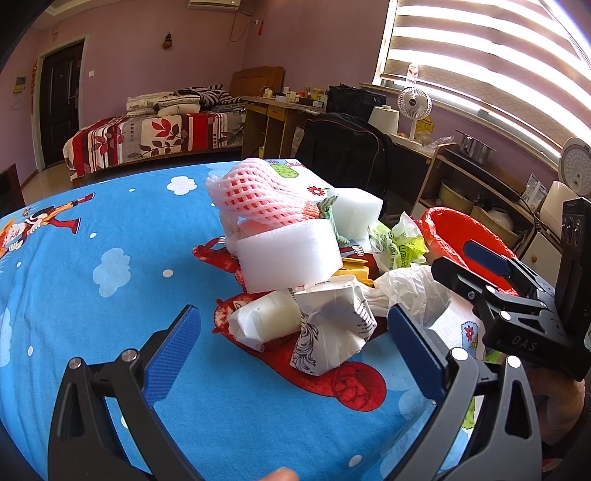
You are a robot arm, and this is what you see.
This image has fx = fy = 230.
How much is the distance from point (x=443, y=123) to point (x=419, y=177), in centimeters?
Approximately 35.9 cm
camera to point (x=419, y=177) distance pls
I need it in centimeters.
Approximately 113.5 cm
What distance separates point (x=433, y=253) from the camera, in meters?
Approximately 0.309 m
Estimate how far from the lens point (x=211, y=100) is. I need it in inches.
Approximately 89.3 in
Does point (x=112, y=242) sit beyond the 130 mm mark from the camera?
Yes
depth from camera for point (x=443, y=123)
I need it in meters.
Approximately 0.879 m
